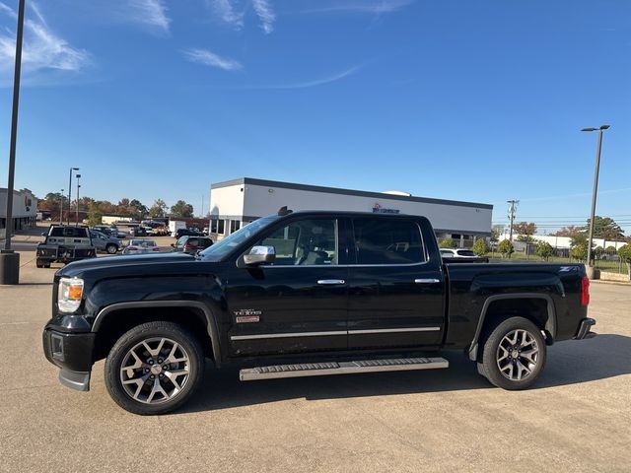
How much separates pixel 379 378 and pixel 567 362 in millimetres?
2951

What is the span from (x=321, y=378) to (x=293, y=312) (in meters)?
1.32

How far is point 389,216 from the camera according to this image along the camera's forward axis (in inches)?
201

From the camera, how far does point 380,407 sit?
4.50 m

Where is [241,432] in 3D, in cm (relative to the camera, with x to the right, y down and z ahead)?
(-61, 161, 385)

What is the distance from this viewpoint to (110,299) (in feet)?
13.3

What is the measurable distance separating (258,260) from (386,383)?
86.0 inches

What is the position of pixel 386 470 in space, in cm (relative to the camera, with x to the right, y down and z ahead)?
(50, 165, 330)

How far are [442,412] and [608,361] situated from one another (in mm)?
3719

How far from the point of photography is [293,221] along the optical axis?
4.80 m

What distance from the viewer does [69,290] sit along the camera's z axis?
4.08 meters

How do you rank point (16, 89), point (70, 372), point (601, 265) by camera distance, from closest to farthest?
point (70, 372) < point (16, 89) < point (601, 265)

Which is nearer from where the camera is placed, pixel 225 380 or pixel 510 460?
pixel 510 460

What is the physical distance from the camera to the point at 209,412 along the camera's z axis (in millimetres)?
4250

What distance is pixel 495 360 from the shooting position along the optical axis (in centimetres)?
506

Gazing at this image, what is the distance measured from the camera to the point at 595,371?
241 inches

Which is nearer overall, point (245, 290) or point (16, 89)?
point (245, 290)

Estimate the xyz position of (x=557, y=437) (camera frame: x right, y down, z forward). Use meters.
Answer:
(2.05, 1.70, 3.97)

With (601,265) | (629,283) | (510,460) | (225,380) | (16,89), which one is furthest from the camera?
(601,265)

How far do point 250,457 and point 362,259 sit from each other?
216 centimetres

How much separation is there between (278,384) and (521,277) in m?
2.94

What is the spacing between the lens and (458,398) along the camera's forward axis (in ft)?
15.8

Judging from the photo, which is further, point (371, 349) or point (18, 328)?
point (18, 328)
